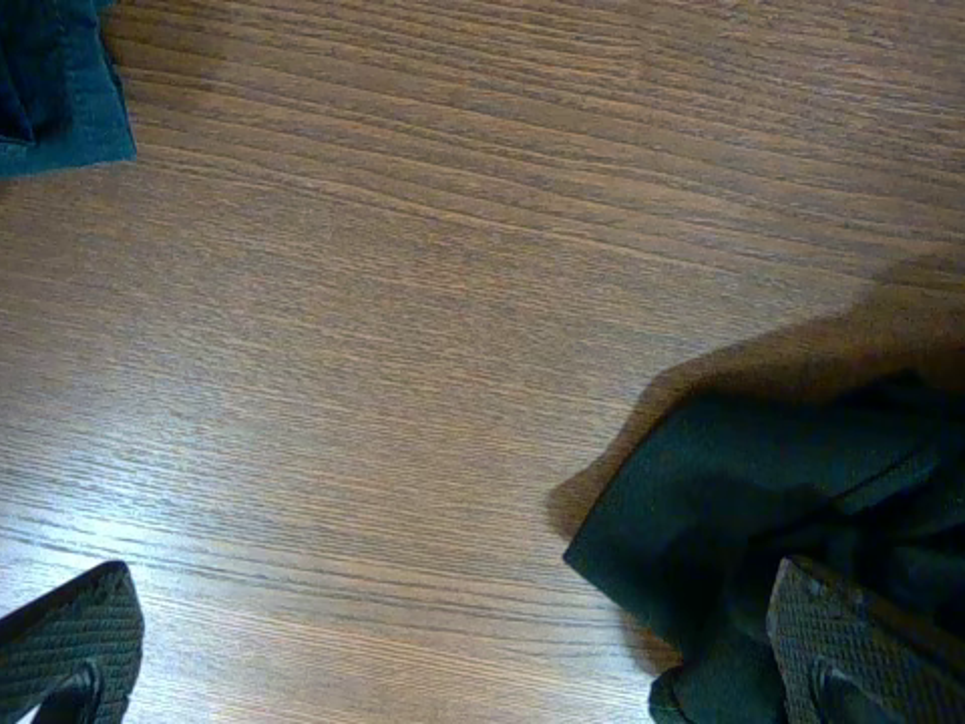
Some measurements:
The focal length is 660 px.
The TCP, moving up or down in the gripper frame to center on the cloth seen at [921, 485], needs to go 4.9 cm down.
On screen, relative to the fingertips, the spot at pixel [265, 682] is lower.
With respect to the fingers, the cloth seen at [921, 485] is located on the right.
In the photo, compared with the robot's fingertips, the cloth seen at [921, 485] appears higher.
